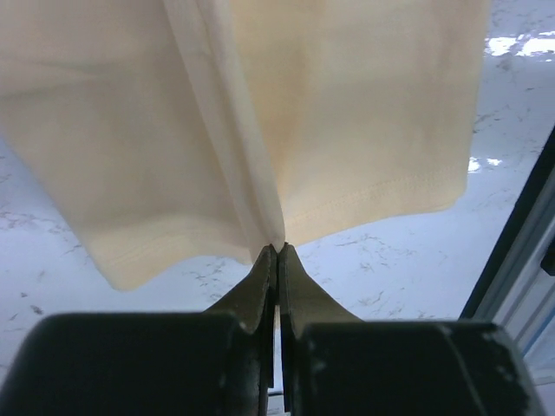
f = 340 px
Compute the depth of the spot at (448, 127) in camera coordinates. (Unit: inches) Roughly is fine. 7 inches
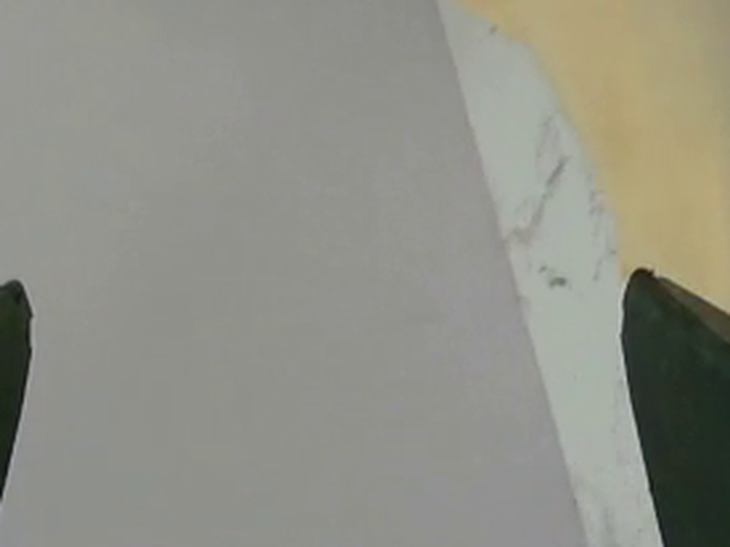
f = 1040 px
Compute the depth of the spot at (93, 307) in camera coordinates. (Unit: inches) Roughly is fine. 20 inches
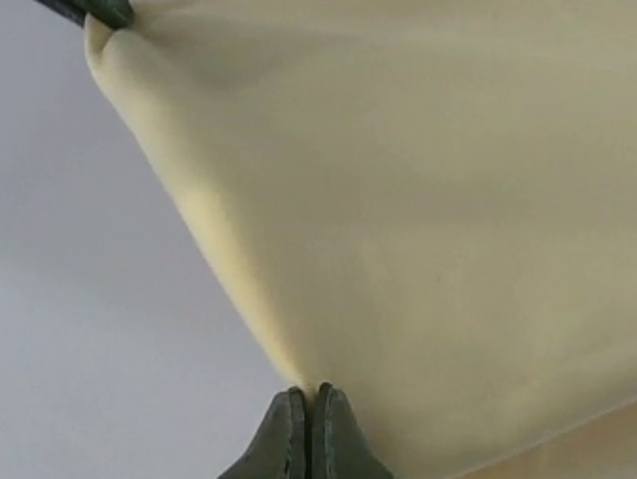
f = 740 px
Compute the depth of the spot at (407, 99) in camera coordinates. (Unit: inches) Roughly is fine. 10 inches
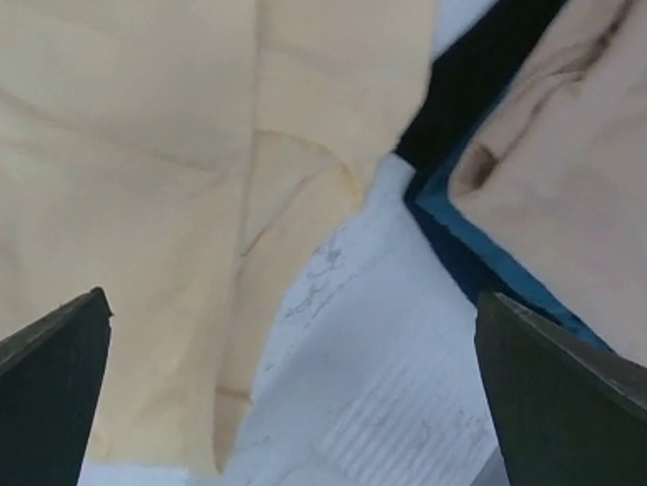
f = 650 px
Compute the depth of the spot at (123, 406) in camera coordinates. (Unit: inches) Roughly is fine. 11 inches
